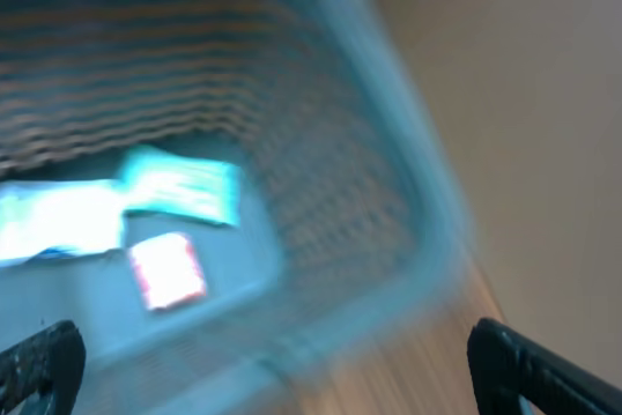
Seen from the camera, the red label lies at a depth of 0.420 metres.
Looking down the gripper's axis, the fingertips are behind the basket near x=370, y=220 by 0.234 metres.
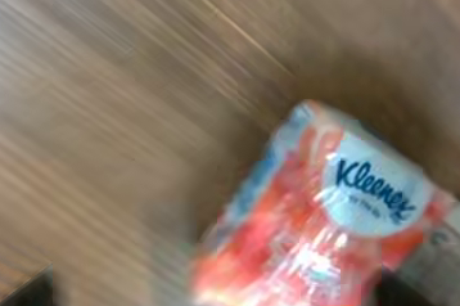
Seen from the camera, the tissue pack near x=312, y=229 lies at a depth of 0.120 metres.
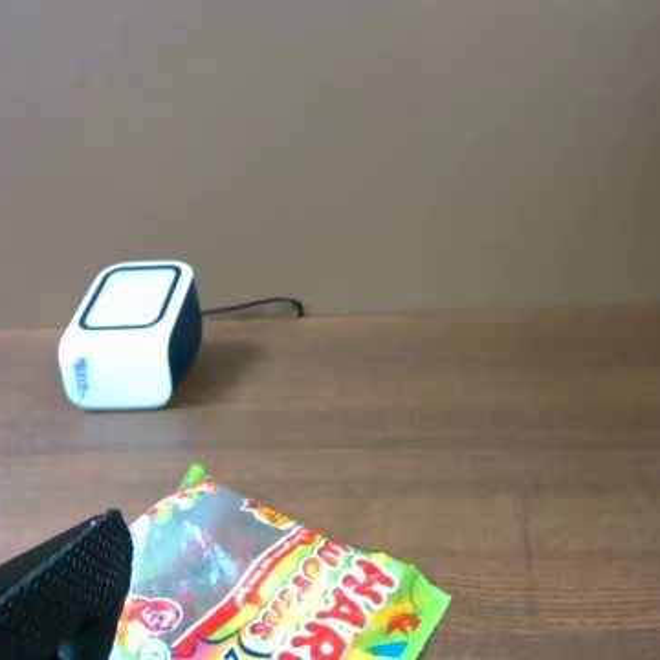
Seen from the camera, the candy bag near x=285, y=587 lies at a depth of 0.272 metres.
